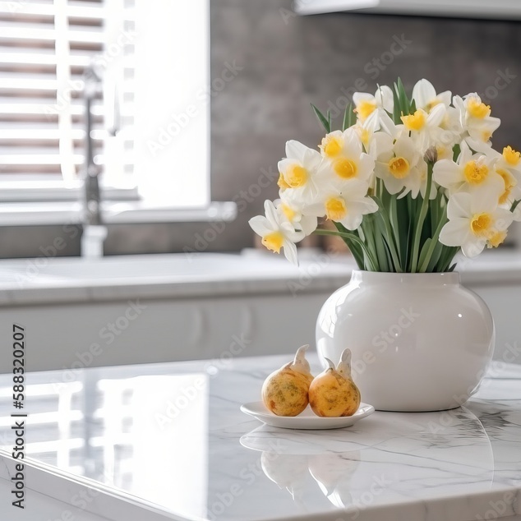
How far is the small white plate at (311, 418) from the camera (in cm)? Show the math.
Opposite edges: (240, 410), (373, 412)
True size ≈ 13.9 cm
Apparent size = √((373 - 240)² + (412 - 410)²) = 133 px
Focal length ≈ 2040 px
Depth = focal length · true size / apparent size = 2040 · 13.9 / 133 = 213.2 cm
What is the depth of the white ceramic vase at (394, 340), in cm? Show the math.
Opposite edges: (315, 338), (494, 338)
True size ≈ 19.5 cm
Apparent size = 494 - 315 = 179 px
Depth = focal length · true size / apparent size = 2040 · 19.5 / 179 = 222.2 cm
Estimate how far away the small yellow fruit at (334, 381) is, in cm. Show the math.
Opposite edges: (344, 349), (344, 416)
True size ≈ 7.1 cm
Apparent size = 416 - 349 = 67 px
Depth = focal length · true size / apparent size = 2040 · 7.1 / 67 = 216.2 cm
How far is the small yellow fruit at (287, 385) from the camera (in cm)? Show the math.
Opposite edges: (298, 348), (298, 415)
True size ≈ 7.0 cm
Apparent size = 415 - 348 = 67 px
Depth = focal length · true size / apparent size = 2040 · 7.0 / 67 = 213.1 cm
